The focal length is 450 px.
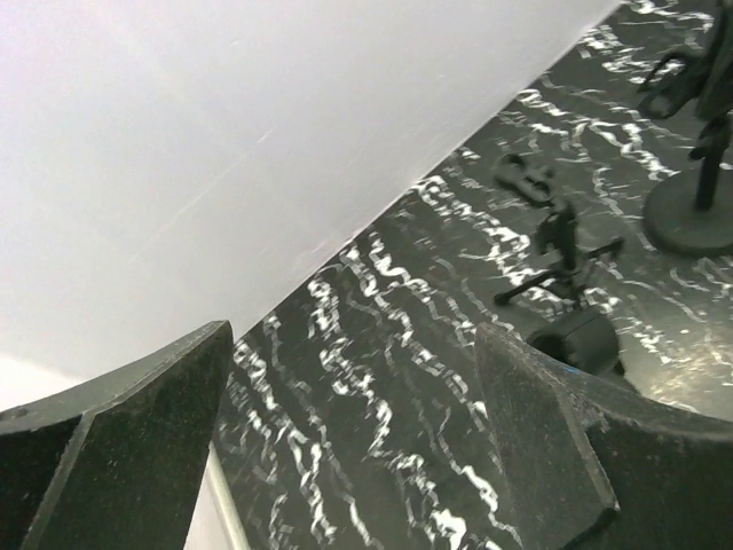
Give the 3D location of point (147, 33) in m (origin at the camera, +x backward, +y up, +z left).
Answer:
(-0.439, 0.242, 0.209)

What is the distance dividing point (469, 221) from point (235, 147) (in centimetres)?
33.8

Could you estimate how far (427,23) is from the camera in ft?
1.899

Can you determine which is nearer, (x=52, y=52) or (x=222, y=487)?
(x=52, y=52)

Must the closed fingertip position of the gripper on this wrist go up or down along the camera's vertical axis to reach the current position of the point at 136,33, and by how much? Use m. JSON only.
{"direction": "up", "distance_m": 0.258}

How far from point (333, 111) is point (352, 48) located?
3.10 inches

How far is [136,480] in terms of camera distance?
0.287 ft

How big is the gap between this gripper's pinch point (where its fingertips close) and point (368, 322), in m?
0.501

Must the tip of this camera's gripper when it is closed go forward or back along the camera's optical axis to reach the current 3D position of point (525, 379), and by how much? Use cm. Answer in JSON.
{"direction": "back", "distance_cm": 4.3}

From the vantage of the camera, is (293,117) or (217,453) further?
(217,453)

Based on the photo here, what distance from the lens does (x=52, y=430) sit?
2.51 inches

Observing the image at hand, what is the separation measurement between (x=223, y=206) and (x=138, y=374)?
524 millimetres

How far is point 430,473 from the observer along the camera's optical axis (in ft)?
1.694

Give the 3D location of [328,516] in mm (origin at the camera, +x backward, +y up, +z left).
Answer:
(-545, -290, 37)

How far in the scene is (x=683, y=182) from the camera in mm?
529

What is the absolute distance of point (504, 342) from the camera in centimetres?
12.2

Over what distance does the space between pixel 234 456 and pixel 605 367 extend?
1.754 ft

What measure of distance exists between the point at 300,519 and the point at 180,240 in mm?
389

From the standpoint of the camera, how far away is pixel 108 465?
3.06 inches

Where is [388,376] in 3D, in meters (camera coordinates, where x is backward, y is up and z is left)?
(-0.596, -0.129, -0.041)

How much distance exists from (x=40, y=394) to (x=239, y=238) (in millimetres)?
315

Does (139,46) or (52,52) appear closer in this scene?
(52,52)

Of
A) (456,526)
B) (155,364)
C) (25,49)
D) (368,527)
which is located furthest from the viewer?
(368,527)

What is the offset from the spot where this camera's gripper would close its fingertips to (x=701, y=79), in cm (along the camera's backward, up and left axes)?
(-22.1, 18.4, -28.9)

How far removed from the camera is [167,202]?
55.0cm

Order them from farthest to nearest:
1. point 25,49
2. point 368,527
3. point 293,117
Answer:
point 293,117 > point 368,527 > point 25,49

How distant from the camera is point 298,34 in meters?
0.509
